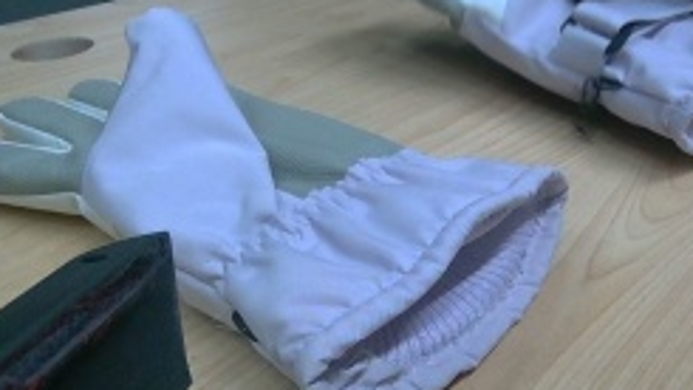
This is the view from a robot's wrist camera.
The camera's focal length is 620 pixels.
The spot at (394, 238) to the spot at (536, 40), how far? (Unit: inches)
7.2
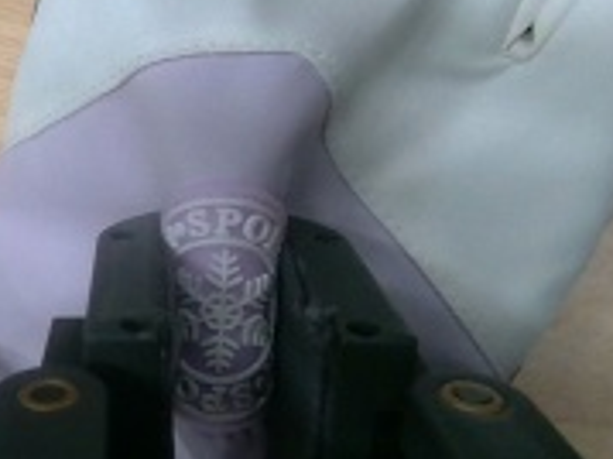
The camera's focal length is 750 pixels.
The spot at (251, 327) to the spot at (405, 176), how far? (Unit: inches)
1.6
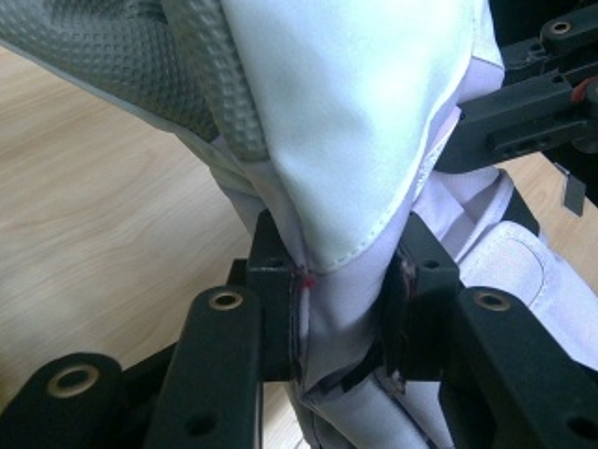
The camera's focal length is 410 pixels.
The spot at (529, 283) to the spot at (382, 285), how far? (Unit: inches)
1.8
